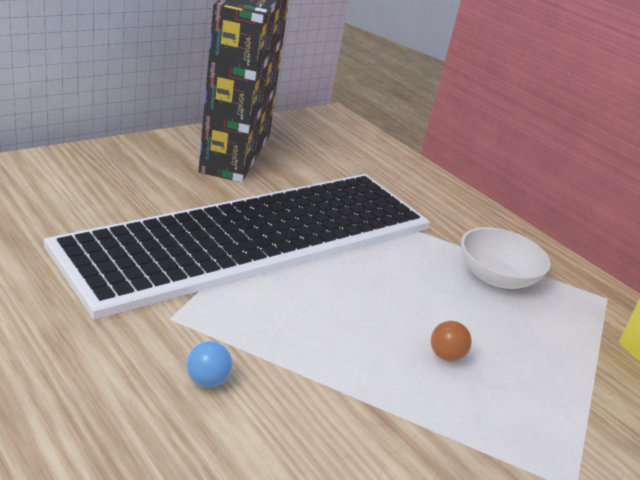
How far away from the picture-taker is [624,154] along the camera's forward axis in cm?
115.9

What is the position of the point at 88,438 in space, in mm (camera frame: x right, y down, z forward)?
(-180, 155, 592)

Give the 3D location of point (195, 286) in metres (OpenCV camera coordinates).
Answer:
(-0.125, 0.047, 0.762)

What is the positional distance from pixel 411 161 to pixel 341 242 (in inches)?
11.64

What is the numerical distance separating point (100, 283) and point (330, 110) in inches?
23.79

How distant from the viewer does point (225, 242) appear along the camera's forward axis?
0.824 meters

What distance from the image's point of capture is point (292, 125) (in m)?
1.155

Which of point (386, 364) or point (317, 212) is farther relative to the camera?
point (317, 212)

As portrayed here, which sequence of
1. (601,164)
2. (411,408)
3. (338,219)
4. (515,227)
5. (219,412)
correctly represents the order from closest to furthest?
1. (219,412)
2. (411,408)
3. (338,219)
4. (515,227)
5. (601,164)

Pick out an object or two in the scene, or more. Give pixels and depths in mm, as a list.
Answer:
- ball [451, 341]: 718 mm

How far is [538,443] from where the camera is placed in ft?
2.191

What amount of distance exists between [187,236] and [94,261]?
10.7cm

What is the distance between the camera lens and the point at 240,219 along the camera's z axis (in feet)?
2.859

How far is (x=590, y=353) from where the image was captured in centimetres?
79.2

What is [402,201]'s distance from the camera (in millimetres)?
977

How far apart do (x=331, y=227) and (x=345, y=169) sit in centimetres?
19.2

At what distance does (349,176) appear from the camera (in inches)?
41.05

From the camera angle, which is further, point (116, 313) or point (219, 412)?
point (116, 313)
